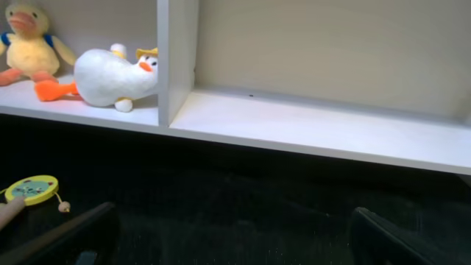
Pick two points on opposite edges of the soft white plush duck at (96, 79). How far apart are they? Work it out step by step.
True span ~ 7.3 cm
Edges: (94, 105), (100, 50)
Span in the image = sqrt((100 - 94)**2 + (105 - 50)**2) = 55 px
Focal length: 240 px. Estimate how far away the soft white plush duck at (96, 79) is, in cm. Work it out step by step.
Depth = focal length * true span / span in the image = 240 * 7.3 / 55 = 31.9 cm
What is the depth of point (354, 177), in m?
0.412
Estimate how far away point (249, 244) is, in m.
0.274
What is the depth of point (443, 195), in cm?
39.9
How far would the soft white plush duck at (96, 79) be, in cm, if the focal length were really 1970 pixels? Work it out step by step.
Depth = focal length * true span / span in the image = 1970 * 7.3 / 55 = 261.5 cm
